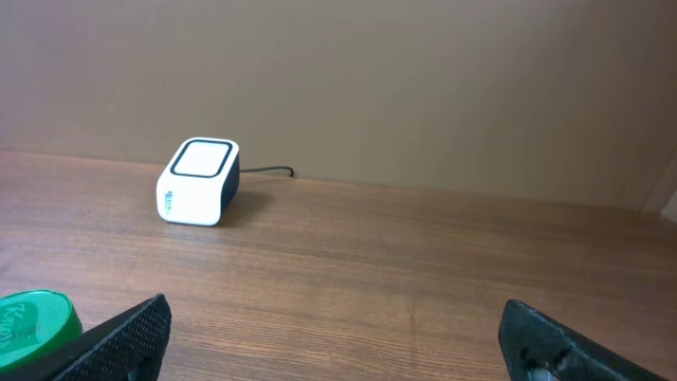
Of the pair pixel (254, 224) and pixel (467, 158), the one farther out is pixel (467, 158).
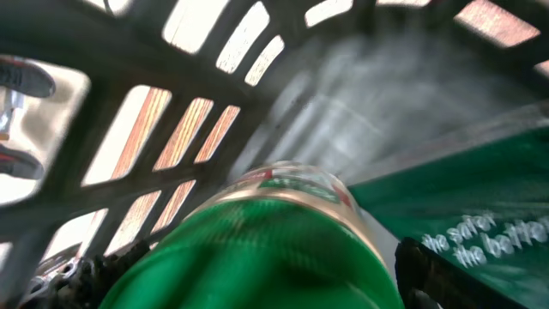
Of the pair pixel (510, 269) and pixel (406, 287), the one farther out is pixel (510, 269).
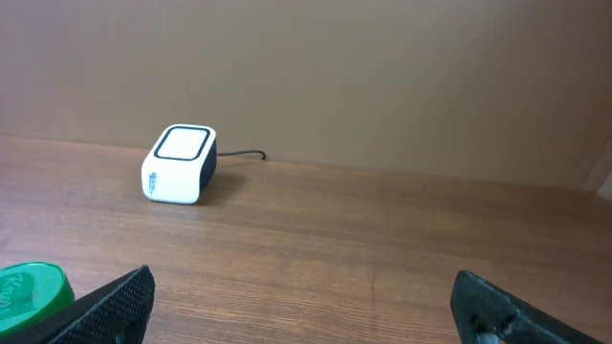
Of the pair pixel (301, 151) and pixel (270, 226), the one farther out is pixel (301, 151).
